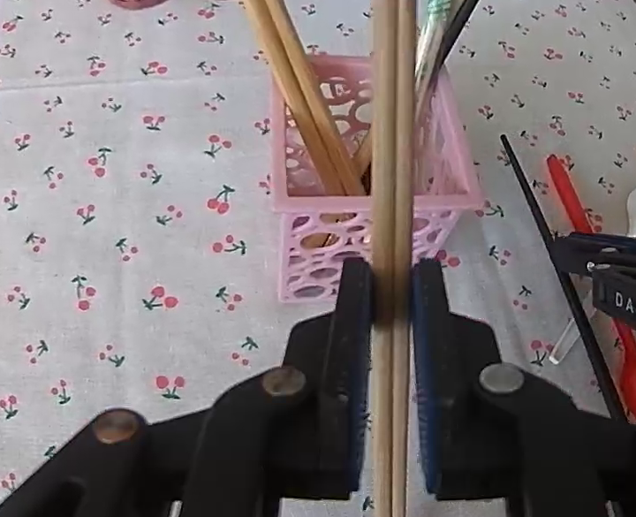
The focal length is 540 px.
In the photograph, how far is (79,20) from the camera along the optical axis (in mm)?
334

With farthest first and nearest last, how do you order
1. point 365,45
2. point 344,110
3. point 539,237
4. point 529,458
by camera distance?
1. point 365,45
2. point 539,237
3. point 344,110
4. point 529,458

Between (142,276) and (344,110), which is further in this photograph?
(142,276)

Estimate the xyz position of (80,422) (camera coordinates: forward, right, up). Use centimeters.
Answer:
(23.4, -11.3, -8.2)

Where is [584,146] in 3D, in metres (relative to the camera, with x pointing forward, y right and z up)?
(0.341, 0.185, 0.073)

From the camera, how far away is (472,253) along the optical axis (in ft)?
0.972

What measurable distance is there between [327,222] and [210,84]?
17.1 centimetres

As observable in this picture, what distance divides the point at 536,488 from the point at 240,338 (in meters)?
0.214

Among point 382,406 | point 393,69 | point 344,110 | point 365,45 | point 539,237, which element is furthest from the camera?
point 365,45

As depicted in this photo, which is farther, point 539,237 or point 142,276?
point 539,237

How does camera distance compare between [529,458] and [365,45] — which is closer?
[529,458]

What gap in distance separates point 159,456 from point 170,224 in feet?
0.727

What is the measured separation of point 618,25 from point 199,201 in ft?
1.321

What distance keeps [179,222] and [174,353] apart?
0.236ft

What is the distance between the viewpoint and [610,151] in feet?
1.122

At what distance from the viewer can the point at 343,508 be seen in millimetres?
232

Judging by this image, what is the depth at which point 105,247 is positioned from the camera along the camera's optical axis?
27.5 cm

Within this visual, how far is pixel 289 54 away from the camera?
0.628 ft

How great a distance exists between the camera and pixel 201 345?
0.259 metres

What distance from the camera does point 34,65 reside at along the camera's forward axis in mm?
313

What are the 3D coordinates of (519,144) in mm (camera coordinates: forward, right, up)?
(335, 133, 73)

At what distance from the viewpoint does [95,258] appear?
27.1 cm
